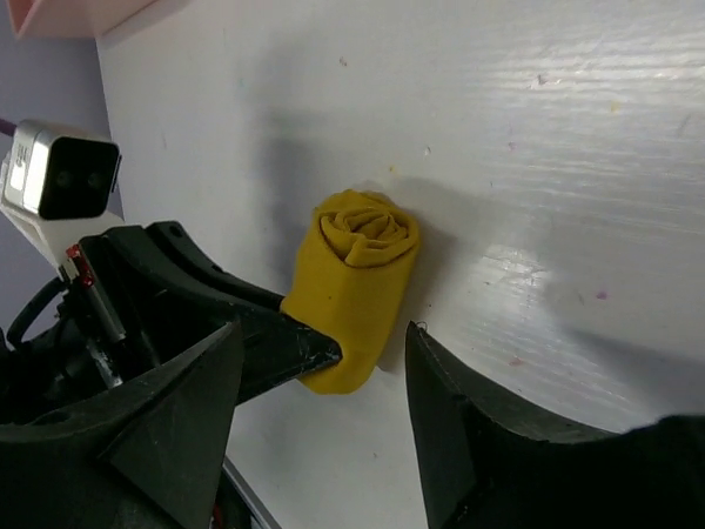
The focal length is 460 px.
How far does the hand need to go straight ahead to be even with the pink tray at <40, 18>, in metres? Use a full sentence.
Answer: The approach depth from the fingertips to the pink tray at <40, 18> is about 0.344 metres.
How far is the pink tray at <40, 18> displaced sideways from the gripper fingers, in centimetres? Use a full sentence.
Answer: In the left-right direction, the pink tray at <40, 18> is displaced from the claw by 25.6 centimetres left.
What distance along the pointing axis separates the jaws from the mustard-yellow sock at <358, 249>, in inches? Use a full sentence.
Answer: Along the gripper's pointing direction, the mustard-yellow sock at <358, 249> lies ahead of the fingertips by 1.4 inches.
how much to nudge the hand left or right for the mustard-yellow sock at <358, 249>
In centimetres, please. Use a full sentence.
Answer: The lateral move that lines the hand up with the mustard-yellow sock at <358, 249> is 1.2 centimetres right.
